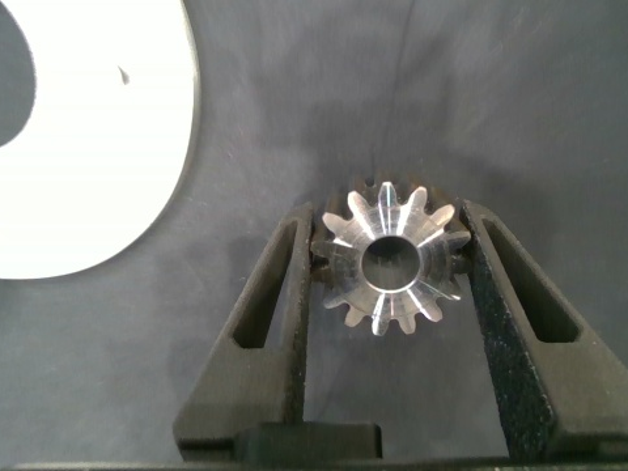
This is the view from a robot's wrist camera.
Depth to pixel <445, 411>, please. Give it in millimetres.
Maybe 162 mm.

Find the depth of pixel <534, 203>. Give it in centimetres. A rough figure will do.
Approximately 13 cm.

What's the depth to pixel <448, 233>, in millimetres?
It's 108 mm away.

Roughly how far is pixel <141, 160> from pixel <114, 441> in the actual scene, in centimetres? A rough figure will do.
Around 12 cm.

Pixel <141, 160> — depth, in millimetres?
It's about 138 mm away.

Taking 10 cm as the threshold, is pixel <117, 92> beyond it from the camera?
yes

